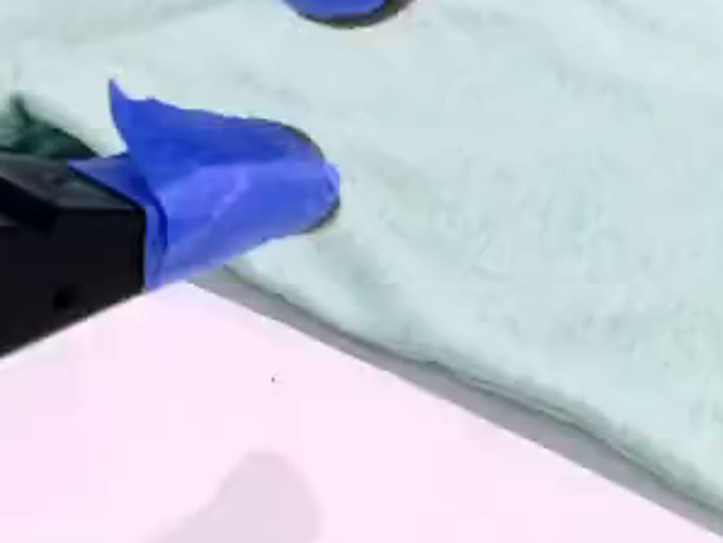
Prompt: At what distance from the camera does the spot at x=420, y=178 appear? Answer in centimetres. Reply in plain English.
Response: Roughly 29.3 cm.

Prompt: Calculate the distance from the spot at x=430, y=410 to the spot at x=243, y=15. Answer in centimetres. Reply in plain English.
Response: Roughly 18.1 cm.

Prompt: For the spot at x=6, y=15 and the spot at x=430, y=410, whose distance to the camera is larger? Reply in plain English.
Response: I think the spot at x=6, y=15.

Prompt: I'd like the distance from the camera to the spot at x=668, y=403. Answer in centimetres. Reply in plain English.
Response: Approximately 23.5 cm.

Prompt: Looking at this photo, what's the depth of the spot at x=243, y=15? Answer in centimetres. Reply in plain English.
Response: Depth: 35.5 cm.

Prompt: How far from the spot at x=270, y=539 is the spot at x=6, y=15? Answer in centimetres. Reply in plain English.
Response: It's about 25.1 cm.

